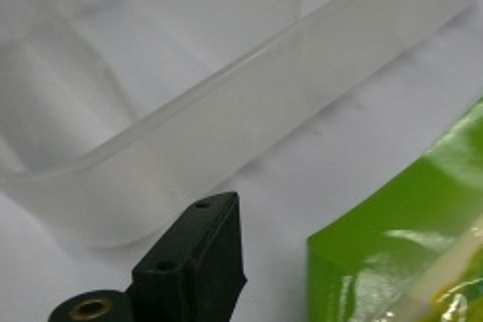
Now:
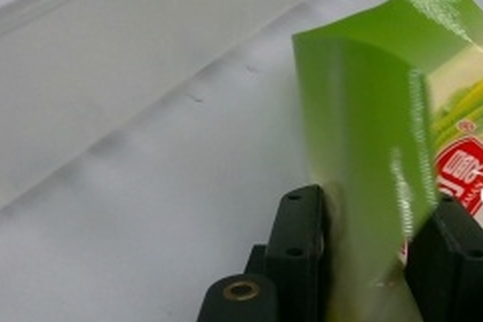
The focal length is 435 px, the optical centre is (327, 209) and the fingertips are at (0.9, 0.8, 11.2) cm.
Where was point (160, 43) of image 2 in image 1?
[291, 92]
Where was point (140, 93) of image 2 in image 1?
[275, 129]
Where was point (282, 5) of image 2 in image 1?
[388, 55]
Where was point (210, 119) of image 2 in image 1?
[327, 147]
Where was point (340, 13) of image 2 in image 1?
[439, 57]
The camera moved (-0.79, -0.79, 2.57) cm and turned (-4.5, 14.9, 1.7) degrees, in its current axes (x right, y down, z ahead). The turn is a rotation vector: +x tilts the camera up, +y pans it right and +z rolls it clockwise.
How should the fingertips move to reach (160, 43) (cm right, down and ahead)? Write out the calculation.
Match in image 1: (291, 92)
Lens distortion: small
Without the rotation = (291, 92) rotated by (4.5, -14.9, -1.7) degrees = (165, 49)
Shift in y = 49 - 43 = 6 px, too small to triangulate
Estimated depth ≈ 12.6 cm
Right of the camera = (x - centre x) × depth / focal length = (160 - 327) × 12.6 / 435 = -4.8 cm
Down from the camera = (y - centre y) × depth / focal length = (43 - 209) × 12.6 / 435 = -4.8 cm
Offset = (right, down, depth) - fingertips = (-4.8, -4.8, 12.6) - (0.9, 0.8, 11.2) = (-5.7, -5.6, 1.4) cm
Would closing now pinch that exact spot? no
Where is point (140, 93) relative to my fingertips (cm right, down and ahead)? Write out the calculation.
Match in image 1: (275, 129)
Lens distortion: small
Without the rotation = (275, 129) rotated by (4.5, -14.9, -1.7) degrees = (148, 89)
Shift in x = 148 - 140 = 8 px, too small to triangulate
Estimated depth ≈ 12.2 cm
Right of the camera = (x - centre x) × depth / focal length = (140 - 327) × 12.2 / 435 = -5.2 cm
Down from the camera = (y - centre y) × depth / focal length = (93 - 209) × 12.2 / 435 = -3.3 cm
Offset = (right, down, depth) - fingertips = (-5.2, -3.3, 12.2) - (0.9, 0.8, 11.2) = (-6.1, -4.1, 1.0) cm
Would closing now pinch that exact spot? no
